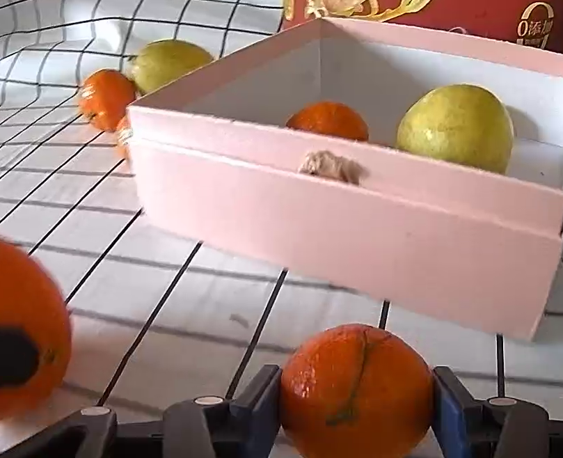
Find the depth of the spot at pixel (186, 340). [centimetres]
approx. 20.4 cm
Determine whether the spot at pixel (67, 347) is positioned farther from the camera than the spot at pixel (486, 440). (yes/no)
yes
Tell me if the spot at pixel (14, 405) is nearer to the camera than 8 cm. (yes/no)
no
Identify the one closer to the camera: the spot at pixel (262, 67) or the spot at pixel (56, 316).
the spot at pixel (56, 316)
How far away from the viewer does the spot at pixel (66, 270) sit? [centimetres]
approx. 24.9 cm
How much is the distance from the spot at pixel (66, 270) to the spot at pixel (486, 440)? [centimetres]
approx. 22.0 cm
